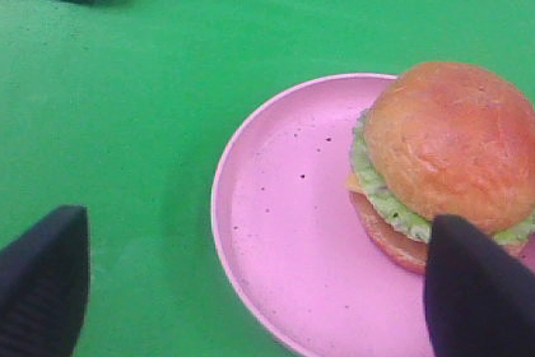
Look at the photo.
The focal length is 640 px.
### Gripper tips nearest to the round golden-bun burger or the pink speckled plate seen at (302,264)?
the round golden-bun burger

